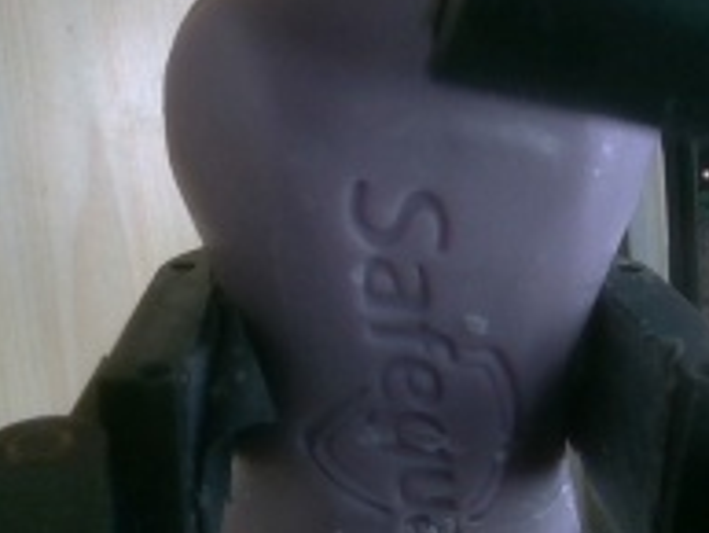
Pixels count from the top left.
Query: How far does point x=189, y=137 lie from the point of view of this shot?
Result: The camera depth at point x=189, y=137 is 0.070m.
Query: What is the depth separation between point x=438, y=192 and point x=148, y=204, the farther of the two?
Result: How much farther point x=148, y=204 is than point x=438, y=192 from the camera: 0.183m.
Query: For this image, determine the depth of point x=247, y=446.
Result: The distance from the camera to point x=247, y=446 is 0.082m.
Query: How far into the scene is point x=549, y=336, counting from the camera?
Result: The distance from the camera to point x=549, y=336 is 0.075m.
